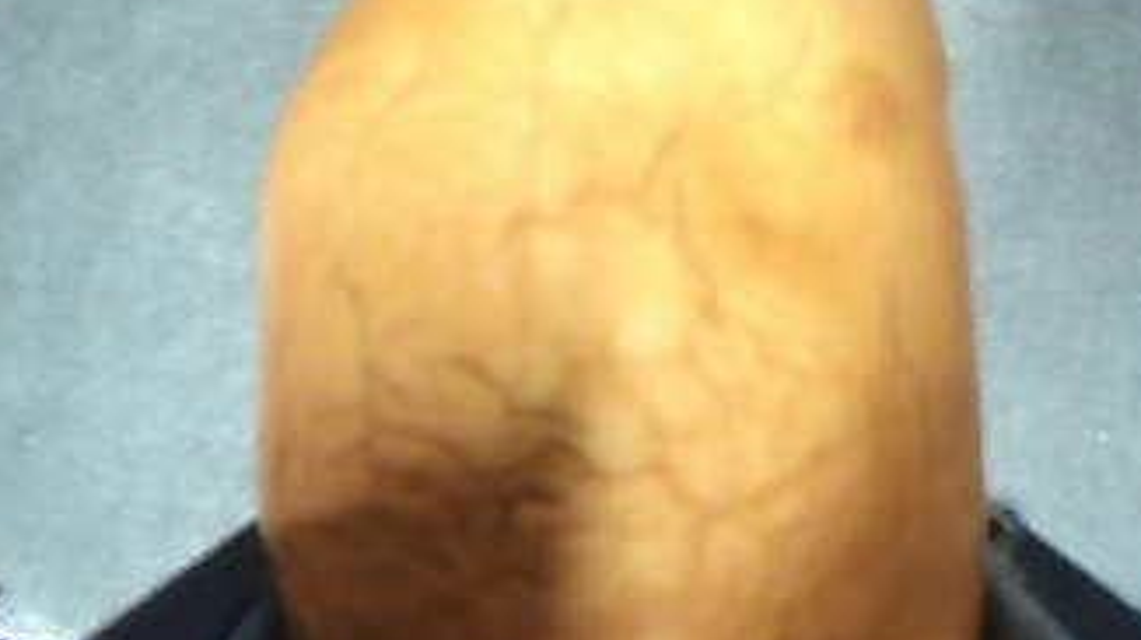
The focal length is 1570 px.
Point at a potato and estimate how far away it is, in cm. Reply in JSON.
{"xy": [617, 379], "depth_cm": 9.1}
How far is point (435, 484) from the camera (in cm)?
9.5
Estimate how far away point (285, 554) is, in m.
0.106
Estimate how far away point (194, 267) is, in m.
0.325
